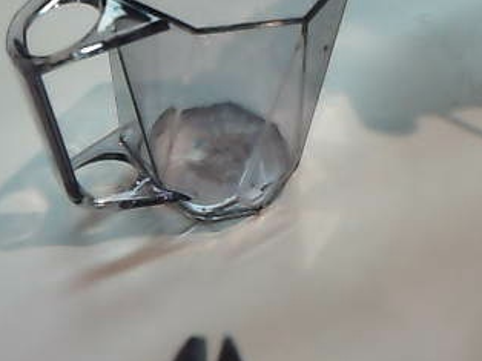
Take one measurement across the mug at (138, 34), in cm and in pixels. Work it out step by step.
Actual span ≈ 9.6 cm
Edges: (27, 2), (319, 88)
Span in pixels = √((319 − 27)² + (88 − 2)²) = 304 px
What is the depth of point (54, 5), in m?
0.20
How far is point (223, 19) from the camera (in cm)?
26.5
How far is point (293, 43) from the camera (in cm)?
19.9
